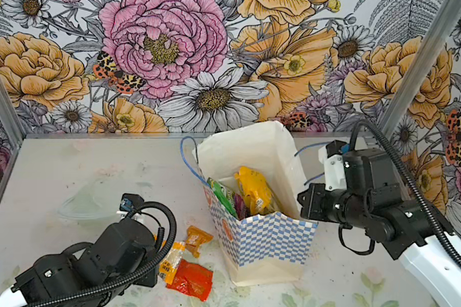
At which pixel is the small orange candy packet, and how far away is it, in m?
(196, 237), 0.975 m
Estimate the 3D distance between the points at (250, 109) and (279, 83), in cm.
12.1
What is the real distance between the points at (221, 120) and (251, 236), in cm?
55.1
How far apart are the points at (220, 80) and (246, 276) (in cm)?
55.6
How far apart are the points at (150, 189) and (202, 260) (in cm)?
25.8
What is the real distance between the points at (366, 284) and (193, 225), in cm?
44.8
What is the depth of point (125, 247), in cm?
49.2
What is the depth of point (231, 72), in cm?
109.5
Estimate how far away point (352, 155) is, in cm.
58.8
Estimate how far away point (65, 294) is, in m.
0.45
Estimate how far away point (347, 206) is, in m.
0.62
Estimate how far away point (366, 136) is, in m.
1.27
